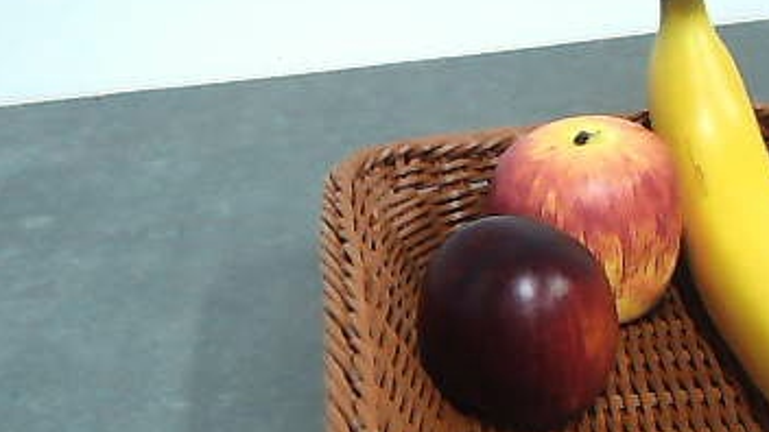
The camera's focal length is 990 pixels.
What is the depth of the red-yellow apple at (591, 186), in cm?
34.8
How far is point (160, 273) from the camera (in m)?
0.453
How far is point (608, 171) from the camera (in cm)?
33.3
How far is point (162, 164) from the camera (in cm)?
57.5
